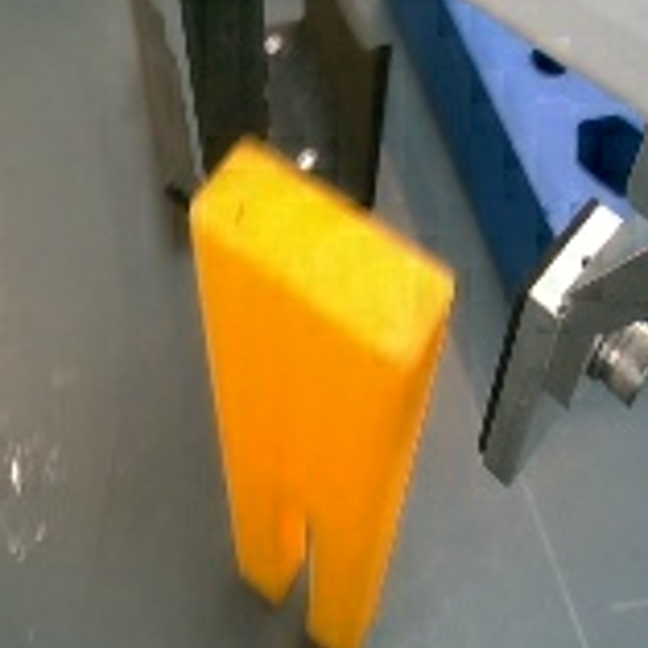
I want to know how far the point at 187,489 is from the point at 352,484.
a: 24.1 cm
b: 44.0 cm
c: 13.2 cm
d: 80.2 cm
-> c
Can you estimate how far the point at 154,406 is from the point at 212,501?
a: 8.6 cm
b: 4.4 cm
-> b
Does the point at 344,398 or the point at 460,96 sit farther from the camera?
a: the point at 460,96
b: the point at 344,398
-> a
